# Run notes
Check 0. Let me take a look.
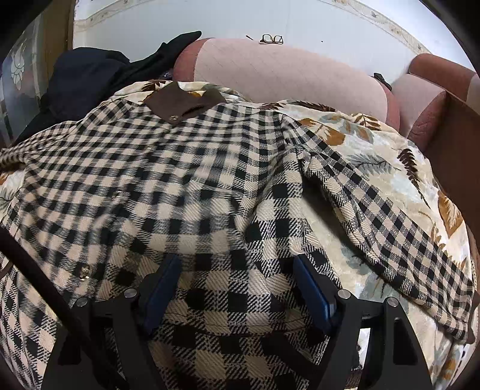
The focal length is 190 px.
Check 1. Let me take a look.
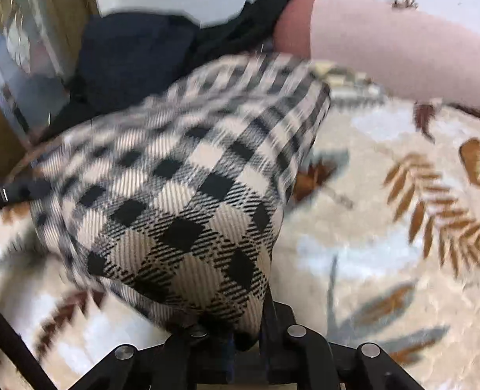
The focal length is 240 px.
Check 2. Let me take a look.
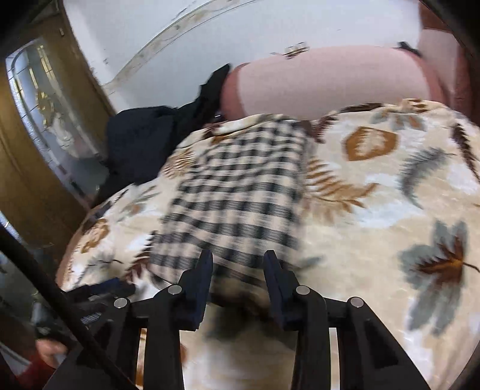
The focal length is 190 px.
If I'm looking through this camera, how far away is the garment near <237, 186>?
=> Estimated at 9.6 in.
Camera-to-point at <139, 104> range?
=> The camera is 37.8 in from the point at <139, 104>.
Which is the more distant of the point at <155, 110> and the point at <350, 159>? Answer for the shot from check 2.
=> Farther: the point at <155, 110>
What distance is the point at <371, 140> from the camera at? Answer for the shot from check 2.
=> Somewhere near 11.5 in.
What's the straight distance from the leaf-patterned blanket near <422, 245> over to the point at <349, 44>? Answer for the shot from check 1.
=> Best guess: 16.6 in.
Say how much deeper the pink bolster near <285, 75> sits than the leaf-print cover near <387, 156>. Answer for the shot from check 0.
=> Close to 3.6 in.
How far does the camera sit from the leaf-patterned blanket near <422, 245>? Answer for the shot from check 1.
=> The leaf-patterned blanket near <422, 245> sits about 6.1 in away.
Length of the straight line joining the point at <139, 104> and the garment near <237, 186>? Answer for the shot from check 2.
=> About 45.6 in, straight-line.
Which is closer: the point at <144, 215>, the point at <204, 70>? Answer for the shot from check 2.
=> It looks like the point at <144, 215> is nearer.
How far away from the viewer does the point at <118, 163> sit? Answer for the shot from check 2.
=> That's 21.4 in.
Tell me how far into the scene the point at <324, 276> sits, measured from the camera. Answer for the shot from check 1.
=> I'd say 5.9 in.
